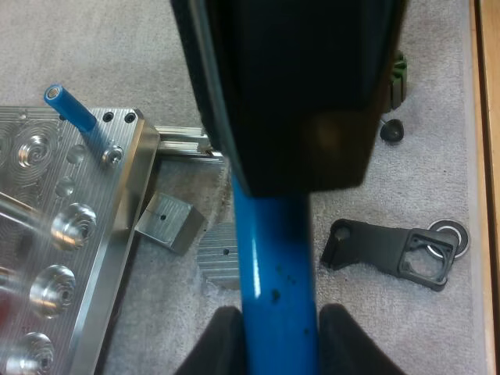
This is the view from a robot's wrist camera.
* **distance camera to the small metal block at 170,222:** 39.8 cm
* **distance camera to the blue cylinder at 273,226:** 8.6 cm
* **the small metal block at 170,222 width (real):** 4.7 cm
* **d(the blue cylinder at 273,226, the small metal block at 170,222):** 32.2 cm
